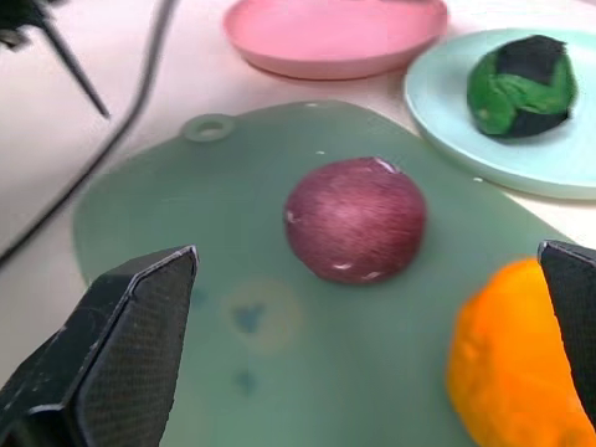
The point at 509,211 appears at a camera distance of 0.260 meters.
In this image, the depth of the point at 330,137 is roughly 0.327 meters.
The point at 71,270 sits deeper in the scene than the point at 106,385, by 0.202 meters.
